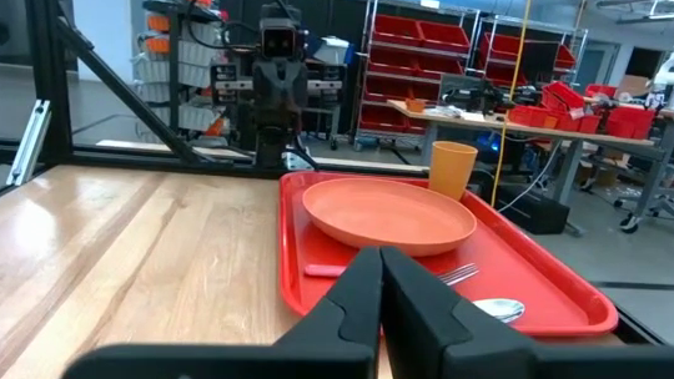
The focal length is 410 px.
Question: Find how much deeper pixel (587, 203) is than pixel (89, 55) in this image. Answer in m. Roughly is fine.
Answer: ~3.2 metres

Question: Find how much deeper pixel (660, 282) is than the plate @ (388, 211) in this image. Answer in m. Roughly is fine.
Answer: ~1.8 metres

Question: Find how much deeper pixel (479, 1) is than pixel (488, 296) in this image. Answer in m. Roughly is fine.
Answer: ~4.5 metres

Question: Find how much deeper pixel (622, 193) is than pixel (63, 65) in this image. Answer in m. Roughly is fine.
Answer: ~3.2 metres

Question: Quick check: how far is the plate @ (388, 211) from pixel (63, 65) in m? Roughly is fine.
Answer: ~0.6 metres

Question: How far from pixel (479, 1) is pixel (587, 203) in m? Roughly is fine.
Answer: ~2.8 metres

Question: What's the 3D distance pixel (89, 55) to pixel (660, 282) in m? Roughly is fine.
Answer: ~3.1 metres

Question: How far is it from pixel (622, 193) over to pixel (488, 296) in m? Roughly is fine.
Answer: ~4.3 metres

